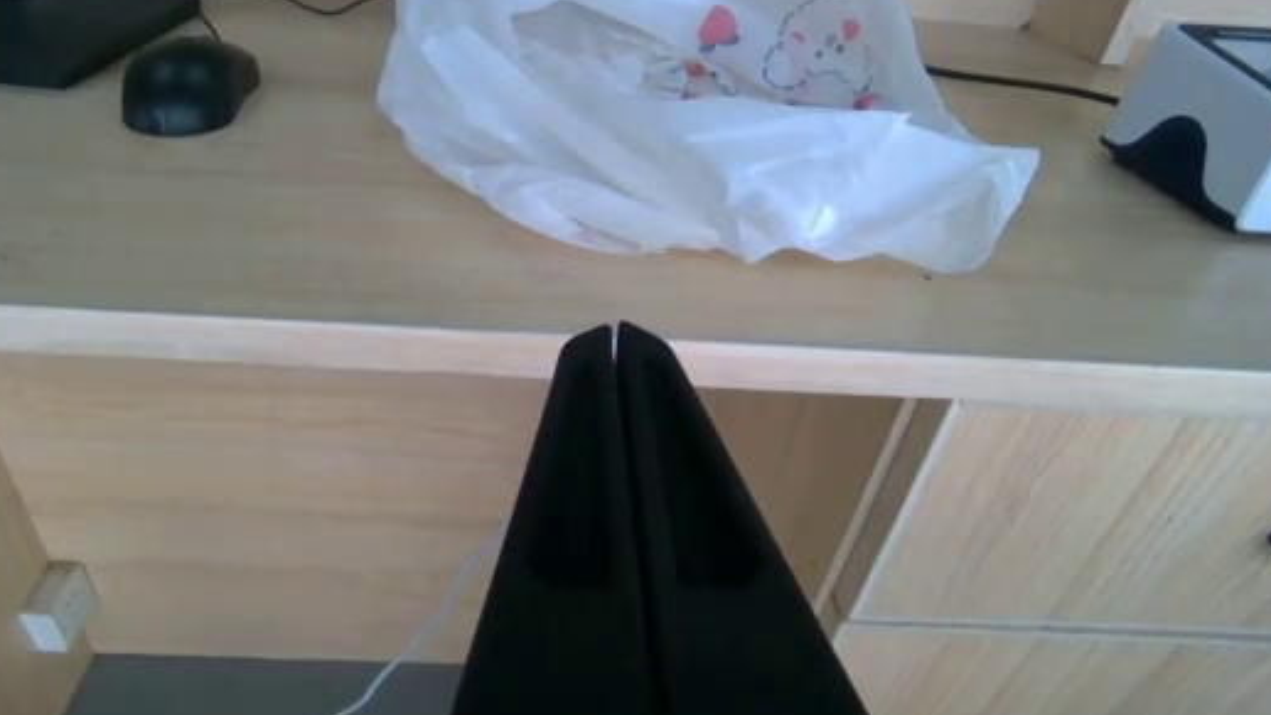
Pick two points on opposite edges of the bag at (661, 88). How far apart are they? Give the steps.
Real size ≈ 24.4 cm
Endpoints: (385, 74), (940, 103)
Size in the image = √((940 - 385)² + (103 - 74)²) = 556 px
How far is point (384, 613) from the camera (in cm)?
109.2
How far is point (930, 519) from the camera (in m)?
0.311
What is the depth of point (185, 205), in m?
0.316
